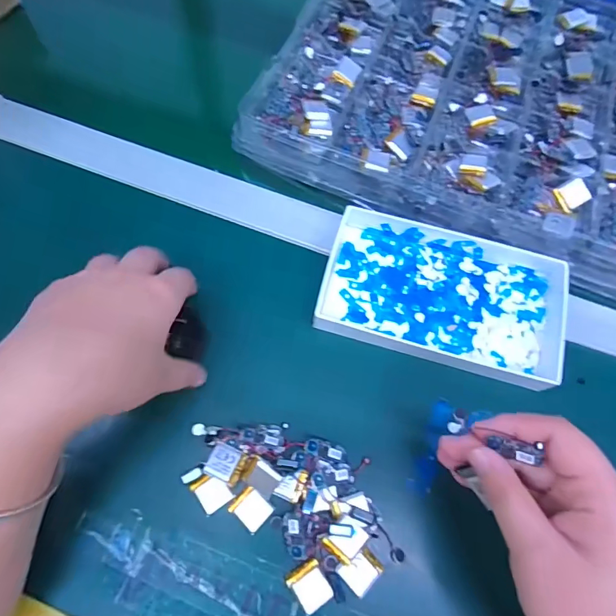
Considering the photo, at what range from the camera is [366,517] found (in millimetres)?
267

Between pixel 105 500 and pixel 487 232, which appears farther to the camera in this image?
pixel 487 232

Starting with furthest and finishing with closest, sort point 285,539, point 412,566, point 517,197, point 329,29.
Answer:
point 329,29 > point 517,197 > point 412,566 > point 285,539

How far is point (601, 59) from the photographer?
16.43 inches

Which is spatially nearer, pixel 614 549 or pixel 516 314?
pixel 614 549

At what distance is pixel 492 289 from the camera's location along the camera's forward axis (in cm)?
33.8

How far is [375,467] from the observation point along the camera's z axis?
0.331m

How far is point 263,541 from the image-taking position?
0.876 feet

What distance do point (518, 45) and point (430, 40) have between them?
90 mm

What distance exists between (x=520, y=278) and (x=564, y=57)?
0.785 feet

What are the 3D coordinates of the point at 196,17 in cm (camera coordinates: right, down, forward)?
(-18.1, -46.8, 69.3)

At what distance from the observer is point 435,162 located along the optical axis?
0.352 meters

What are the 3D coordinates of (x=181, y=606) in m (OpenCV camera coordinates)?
(-0.075, 0.177, 0.255)

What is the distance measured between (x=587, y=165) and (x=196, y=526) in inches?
15.84

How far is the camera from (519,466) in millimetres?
229

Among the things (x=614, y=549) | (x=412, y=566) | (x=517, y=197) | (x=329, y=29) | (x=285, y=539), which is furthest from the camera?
(x=329, y=29)

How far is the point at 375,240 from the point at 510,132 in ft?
0.486

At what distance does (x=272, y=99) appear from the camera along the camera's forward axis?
0.355 metres

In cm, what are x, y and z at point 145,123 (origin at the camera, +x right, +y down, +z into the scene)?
(-22.0, -25.0, 58.4)

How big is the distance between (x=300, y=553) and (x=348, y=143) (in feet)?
0.984

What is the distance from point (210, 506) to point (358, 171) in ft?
0.886

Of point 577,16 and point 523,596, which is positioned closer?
point 523,596

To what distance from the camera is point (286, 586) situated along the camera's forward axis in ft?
0.849
